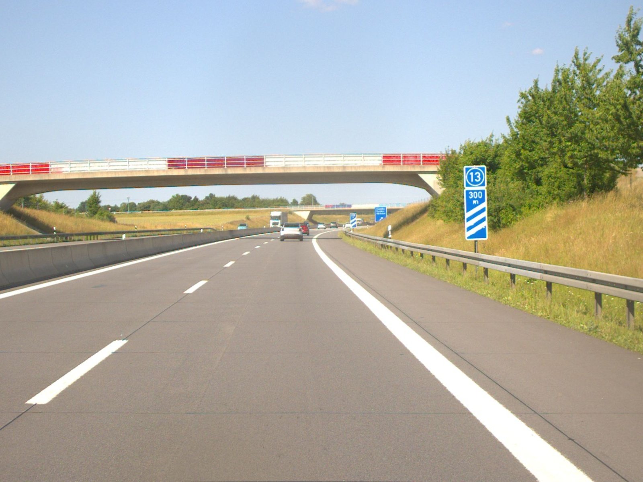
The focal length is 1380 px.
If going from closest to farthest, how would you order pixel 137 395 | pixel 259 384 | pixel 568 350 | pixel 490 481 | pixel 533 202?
pixel 490 481
pixel 137 395
pixel 259 384
pixel 568 350
pixel 533 202

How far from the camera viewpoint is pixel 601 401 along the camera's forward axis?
1177cm

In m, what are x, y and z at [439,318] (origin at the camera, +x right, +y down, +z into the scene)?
(1.80, 1.19, 21.17)

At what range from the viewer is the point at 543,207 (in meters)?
66.2

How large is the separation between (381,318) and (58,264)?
18269mm

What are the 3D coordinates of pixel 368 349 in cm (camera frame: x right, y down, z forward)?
(55, 127, 1623)

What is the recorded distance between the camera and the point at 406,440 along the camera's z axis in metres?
9.55

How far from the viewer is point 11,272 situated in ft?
104

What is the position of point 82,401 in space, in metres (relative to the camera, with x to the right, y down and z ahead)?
(-1.98, 1.33, 11.38)

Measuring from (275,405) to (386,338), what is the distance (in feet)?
21.3

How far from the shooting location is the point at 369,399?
11.8 meters

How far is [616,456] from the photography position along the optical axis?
8.97 meters

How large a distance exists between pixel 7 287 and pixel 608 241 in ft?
65.1

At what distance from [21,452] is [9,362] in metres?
5.51

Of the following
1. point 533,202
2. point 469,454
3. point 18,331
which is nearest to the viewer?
point 469,454

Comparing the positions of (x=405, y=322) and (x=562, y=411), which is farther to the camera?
(x=405, y=322)

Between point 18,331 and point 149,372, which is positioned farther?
point 18,331

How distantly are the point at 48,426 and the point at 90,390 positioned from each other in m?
2.08

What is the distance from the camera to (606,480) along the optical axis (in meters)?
7.86

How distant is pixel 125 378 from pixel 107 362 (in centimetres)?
172

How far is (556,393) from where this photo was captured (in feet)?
40.1

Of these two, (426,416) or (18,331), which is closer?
(426,416)

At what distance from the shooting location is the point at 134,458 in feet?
28.7
